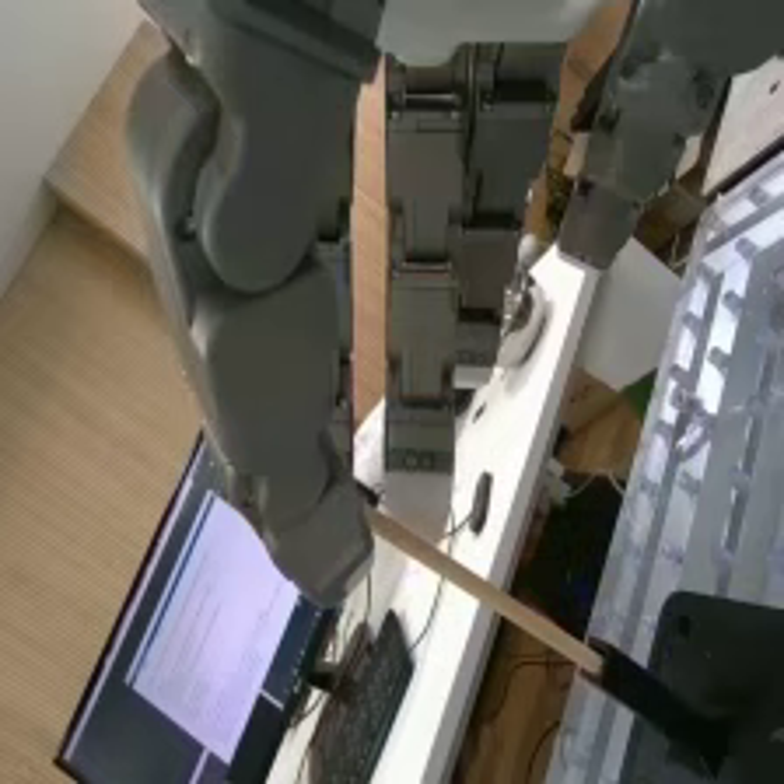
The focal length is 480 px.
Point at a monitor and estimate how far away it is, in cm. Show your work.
Position in the image: (208, 659)
Edges: (127, 606), (303, 684)
Span in pixels = √((303 − 127)² + (684 − 606)²) = 193 px
Physical span ≈ 31.9 cm
Depth = focal length × physical span / span in pixels = 480 × 31.9 / 193 = 79.3 cm
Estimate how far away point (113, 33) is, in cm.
258.2
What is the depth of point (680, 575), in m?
0.202
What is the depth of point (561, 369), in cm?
57.9
